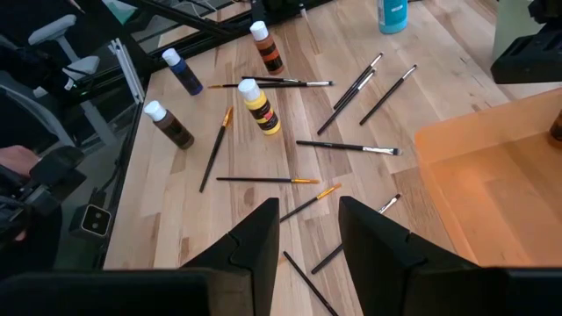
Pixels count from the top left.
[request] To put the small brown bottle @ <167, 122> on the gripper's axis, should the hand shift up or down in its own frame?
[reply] down
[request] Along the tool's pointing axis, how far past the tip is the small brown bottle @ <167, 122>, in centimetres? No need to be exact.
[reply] 36
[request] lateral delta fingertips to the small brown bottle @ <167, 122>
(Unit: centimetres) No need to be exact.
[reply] left: 21
